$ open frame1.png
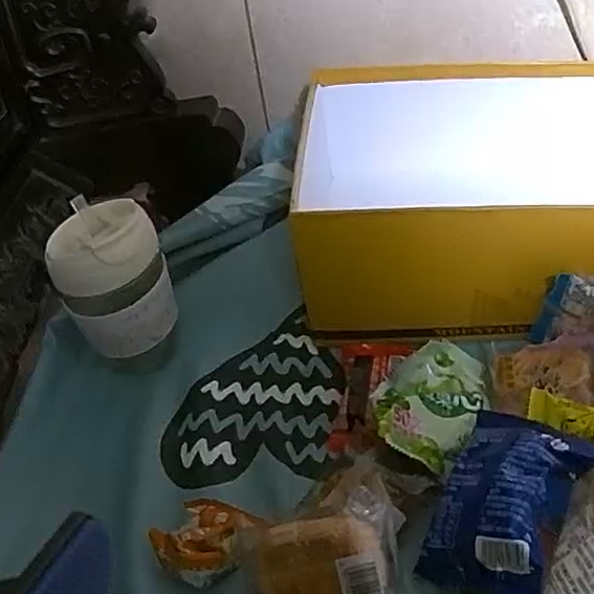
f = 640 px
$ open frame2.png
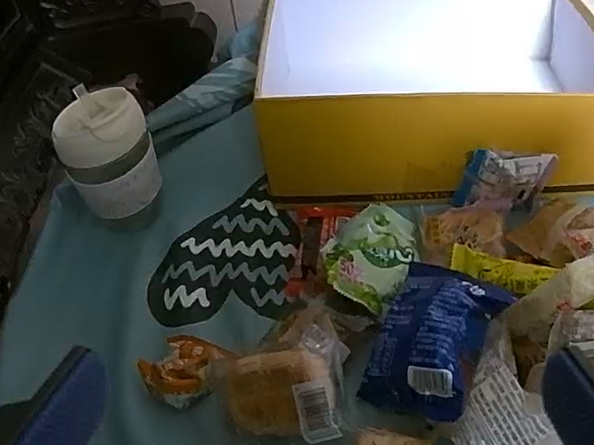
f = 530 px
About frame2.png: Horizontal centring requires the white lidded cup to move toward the right.
